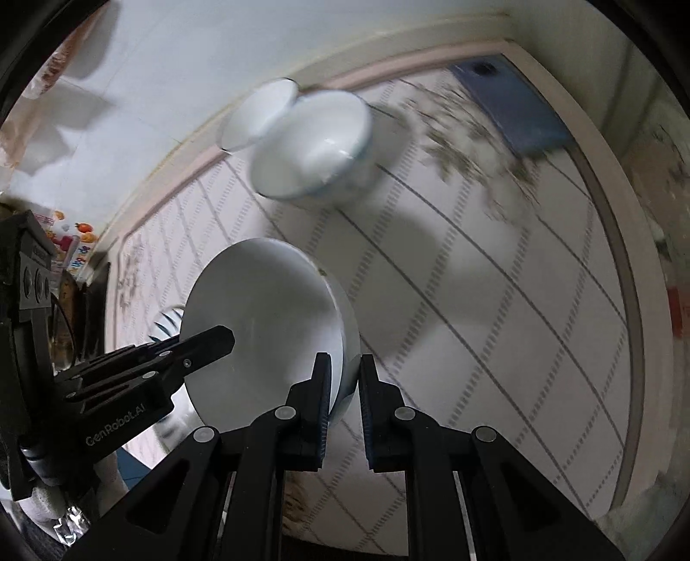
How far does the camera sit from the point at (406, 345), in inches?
7.7
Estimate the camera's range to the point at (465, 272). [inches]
7.2
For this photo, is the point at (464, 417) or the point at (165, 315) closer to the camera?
point at (464, 417)
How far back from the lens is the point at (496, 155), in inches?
7.2
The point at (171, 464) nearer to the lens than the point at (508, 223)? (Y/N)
Y
